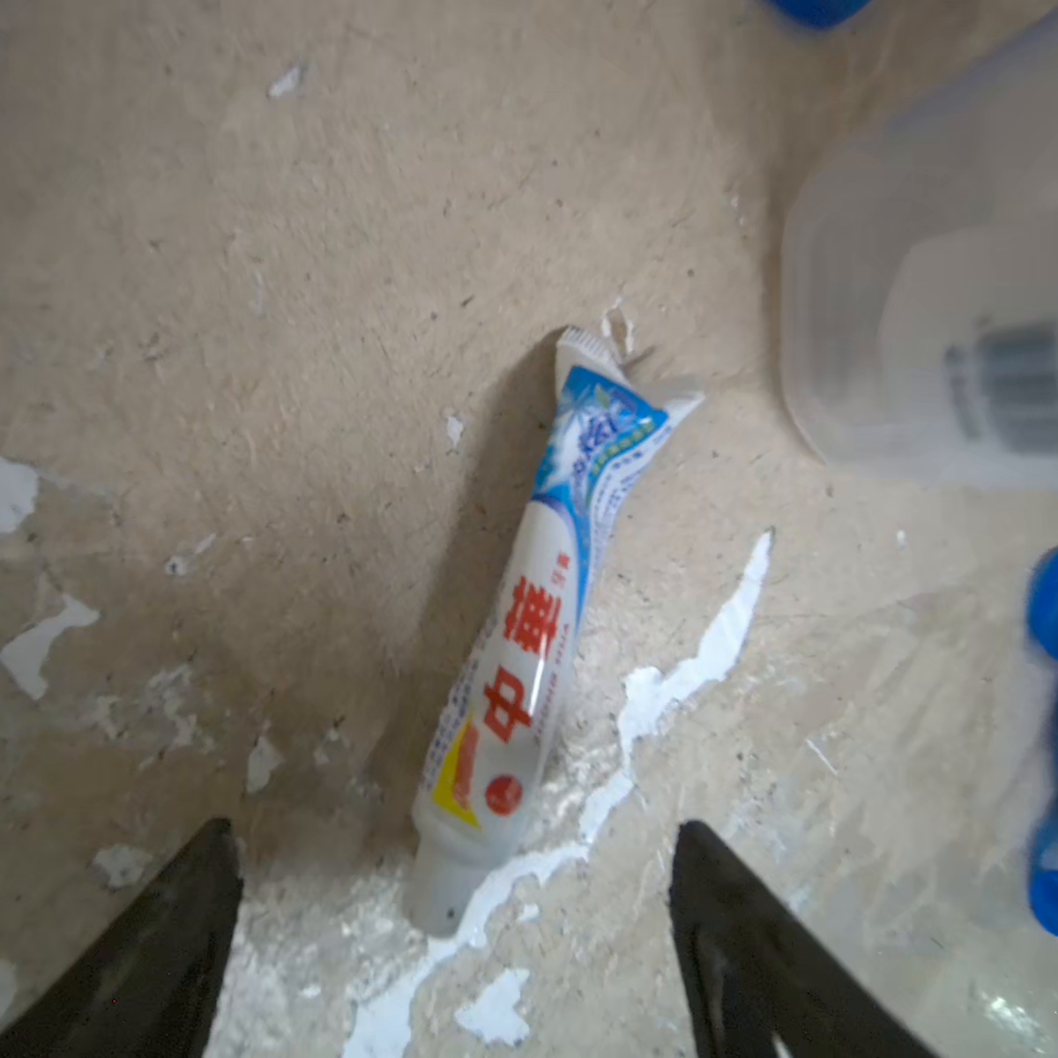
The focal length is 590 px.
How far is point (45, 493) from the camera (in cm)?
9.3
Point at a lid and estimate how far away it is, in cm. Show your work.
Position in the image: (445, 879)
Edge pixels: (421, 929), (455, 857)
Size in pixels = √((455 - 421)² + (929 - 857)²) = 80 px
True size ≈ 1.3 cm
Depth = focal length × true size / size in pixels = 590 × 1.3 / 80 = 9.6 cm
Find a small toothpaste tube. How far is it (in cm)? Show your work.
Position in the image: (615, 420)
Edge pixels: (407, 914), (625, 379)
Size in pixels = √((625 - 407)² + (914 - 379)²) = 578 px
True size ≈ 9.3 cm
Depth = focal length × true size / size in pixels = 590 × 9.3 / 578 = 9.5 cm
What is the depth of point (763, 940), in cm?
7.1
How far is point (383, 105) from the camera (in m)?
0.10
